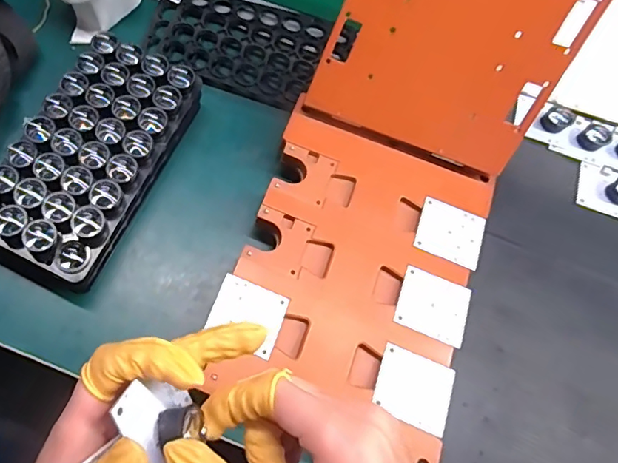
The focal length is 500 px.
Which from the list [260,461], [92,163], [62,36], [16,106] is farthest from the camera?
[62,36]

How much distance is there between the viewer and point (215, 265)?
1.268 feet

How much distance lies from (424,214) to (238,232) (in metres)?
0.14

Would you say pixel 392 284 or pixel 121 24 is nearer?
pixel 392 284

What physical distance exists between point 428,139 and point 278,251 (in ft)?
0.49

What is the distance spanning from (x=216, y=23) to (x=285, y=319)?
11.30 inches

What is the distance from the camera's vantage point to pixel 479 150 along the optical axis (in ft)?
1.35

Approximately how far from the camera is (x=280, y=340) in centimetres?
35.1

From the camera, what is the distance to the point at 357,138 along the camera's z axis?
41.9 centimetres

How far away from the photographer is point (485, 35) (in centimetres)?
37.4

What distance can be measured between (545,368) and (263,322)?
213mm

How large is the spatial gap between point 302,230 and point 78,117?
19.0cm

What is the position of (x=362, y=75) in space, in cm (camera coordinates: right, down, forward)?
(3.8, -12.1, 39.0)

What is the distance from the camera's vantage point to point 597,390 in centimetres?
42.1

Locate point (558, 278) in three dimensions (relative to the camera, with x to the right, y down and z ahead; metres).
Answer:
(0.188, 0.034, 0.443)

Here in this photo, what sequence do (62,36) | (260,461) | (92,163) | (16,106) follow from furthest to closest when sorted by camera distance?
1. (62,36)
2. (16,106)
3. (92,163)
4. (260,461)

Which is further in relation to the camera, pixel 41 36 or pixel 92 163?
pixel 41 36

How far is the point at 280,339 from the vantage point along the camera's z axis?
0.35 metres

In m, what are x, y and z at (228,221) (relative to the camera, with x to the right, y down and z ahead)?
(-0.069, -0.009, 0.404)

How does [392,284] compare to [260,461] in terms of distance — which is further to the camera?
[392,284]

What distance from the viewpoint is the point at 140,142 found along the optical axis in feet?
1.16

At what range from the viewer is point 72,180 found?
329mm

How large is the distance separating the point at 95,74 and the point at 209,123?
0.352ft
